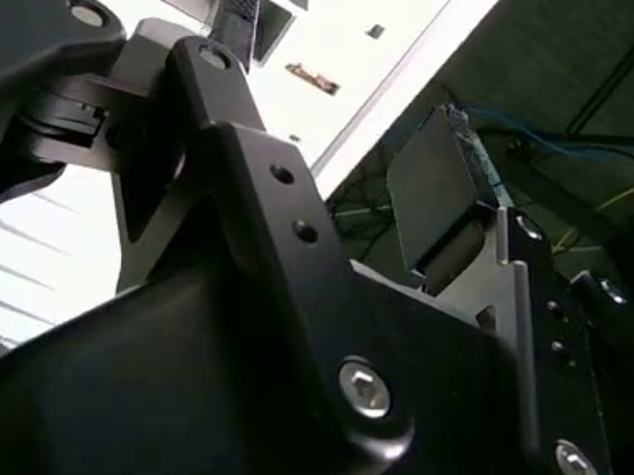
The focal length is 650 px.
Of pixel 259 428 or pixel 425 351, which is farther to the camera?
pixel 425 351

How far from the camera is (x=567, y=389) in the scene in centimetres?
8.9

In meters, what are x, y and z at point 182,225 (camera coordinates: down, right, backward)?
(-0.002, -0.020, -0.096)

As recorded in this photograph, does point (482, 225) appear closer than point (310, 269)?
No

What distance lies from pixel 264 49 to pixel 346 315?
23.7cm

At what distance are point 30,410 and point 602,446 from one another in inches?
2.67

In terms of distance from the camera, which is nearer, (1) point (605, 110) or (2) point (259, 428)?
(2) point (259, 428)

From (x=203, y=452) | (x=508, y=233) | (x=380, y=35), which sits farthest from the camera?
(x=380, y=35)

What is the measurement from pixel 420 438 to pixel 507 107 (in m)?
1.29

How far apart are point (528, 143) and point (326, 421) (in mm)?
1353

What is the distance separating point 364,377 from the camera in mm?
72

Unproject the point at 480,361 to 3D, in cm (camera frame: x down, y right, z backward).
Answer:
(1.8, 2.4, -9.6)

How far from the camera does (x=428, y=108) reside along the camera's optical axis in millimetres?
1281

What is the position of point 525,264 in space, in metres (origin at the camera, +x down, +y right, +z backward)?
(0.004, 0.035, -0.111)

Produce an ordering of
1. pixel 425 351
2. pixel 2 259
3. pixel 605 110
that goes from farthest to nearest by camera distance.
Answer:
pixel 605 110 → pixel 2 259 → pixel 425 351

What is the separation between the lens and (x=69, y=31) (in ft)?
0.32

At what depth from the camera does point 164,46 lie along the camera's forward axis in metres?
0.12

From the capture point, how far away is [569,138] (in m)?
1.24

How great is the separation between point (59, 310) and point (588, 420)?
445 mm

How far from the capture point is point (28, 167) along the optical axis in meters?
0.10

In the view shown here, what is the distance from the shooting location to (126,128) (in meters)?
0.11

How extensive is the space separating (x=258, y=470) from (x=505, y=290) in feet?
0.18

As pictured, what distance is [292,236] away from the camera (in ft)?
0.27
